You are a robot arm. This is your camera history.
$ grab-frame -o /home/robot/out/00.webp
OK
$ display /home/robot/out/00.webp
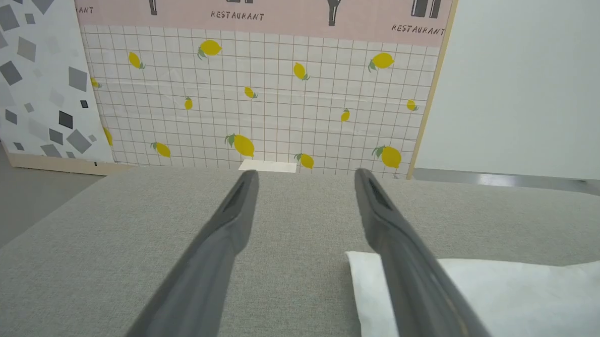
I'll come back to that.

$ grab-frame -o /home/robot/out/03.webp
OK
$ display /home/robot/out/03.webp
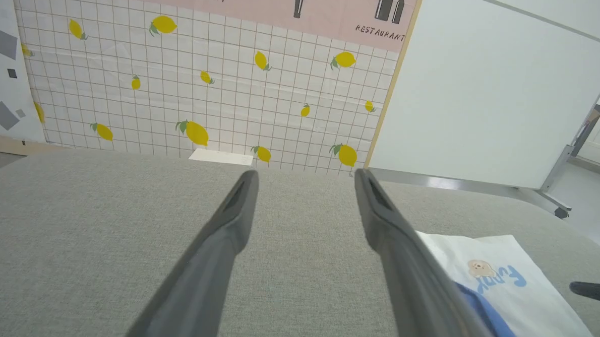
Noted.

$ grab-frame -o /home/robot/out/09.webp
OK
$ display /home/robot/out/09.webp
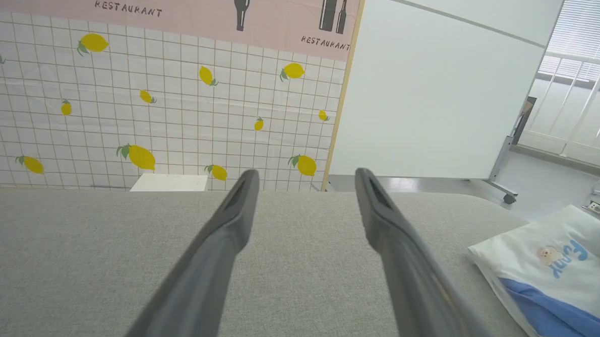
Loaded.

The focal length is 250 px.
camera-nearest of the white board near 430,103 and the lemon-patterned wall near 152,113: The lemon-patterned wall.
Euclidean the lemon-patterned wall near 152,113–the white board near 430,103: 48.2 in.
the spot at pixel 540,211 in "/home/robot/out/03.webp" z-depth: 22.0 in.
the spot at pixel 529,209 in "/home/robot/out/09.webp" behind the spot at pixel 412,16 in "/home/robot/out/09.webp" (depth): 15.8 in.
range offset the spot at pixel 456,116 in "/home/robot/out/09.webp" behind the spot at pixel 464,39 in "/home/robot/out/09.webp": 7.0 in.
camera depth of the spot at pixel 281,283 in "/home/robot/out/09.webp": 10.4 in.
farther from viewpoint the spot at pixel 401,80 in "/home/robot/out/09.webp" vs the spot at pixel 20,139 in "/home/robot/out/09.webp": The spot at pixel 401,80 in "/home/robot/out/09.webp".
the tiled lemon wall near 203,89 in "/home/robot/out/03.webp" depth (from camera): 34.2 in.
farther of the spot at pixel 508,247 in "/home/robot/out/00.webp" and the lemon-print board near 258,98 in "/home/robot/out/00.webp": The lemon-print board near 258,98 in "/home/robot/out/00.webp".
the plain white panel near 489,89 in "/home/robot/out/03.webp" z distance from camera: 44.0 in.
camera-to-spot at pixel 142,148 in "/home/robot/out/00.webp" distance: 41.1 in.
